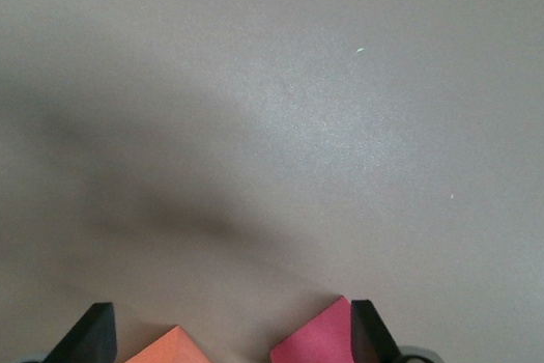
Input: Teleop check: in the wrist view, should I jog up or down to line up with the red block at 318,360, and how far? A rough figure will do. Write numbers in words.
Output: five centimetres down
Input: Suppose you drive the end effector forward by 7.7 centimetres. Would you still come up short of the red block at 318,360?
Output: no
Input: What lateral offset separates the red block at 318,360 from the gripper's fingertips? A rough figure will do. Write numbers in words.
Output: four centimetres right
